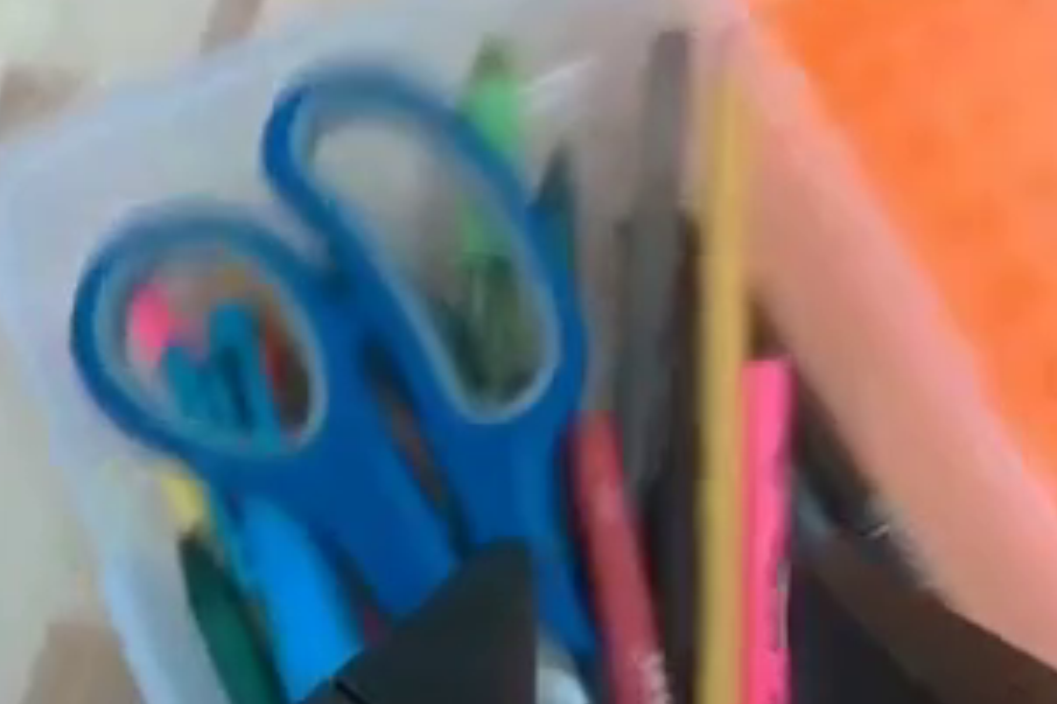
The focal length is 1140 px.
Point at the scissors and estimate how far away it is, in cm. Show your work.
Pixel: (330, 471)
Edges: (302, 520), (524, 192)
Span in the image = √((524 - 302)² + (520 - 192)²) = 396 px
Actual span ≈ 6.8 cm
Depth = focal length × actual span / span in the image = 1140 × 6.8 / 396 = 19.6 cm
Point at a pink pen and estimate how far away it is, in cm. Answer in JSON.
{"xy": [768, 383], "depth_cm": 19.1}
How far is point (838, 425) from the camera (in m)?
0.205
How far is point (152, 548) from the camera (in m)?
0.191
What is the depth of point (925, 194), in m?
0.222
